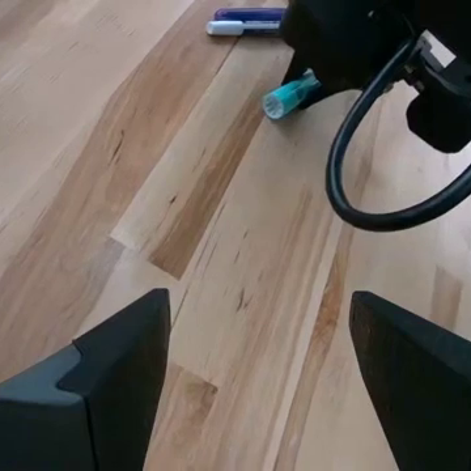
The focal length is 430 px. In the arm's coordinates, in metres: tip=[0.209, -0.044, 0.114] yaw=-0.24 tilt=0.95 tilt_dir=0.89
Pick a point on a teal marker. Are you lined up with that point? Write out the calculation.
Teal marker: at (288, 96)
Going straight down, the gripper lands at: (125, 378)
Error right in the image ≈ 0.084 m
Error up in the image ≈ 0.194 m
Image right, in the arm's axes = (cos(yaw), sin(yaw)) = (cos(-0.24), sin(-0.24)) = (0.971, -0.238)
Image up, in the arm's axes = (-sin(yaw), cos(yaw)) = (0.238, 0.971)
Move = error right · image right + error up · image up = 0.084 · (0.971, -0.238) + 0.194 · (0.238, 0.971) = (0.128, 0.168) m
Target = tip + move = (0.209, -0.044) + (0.128, 0.168) = (0.337, 0.124) m
Length of the move = √(0.128² + 0.168²) = 0.211 m
Lined up (within 0.02 m)? 0.211 ≥ 0.02, so no
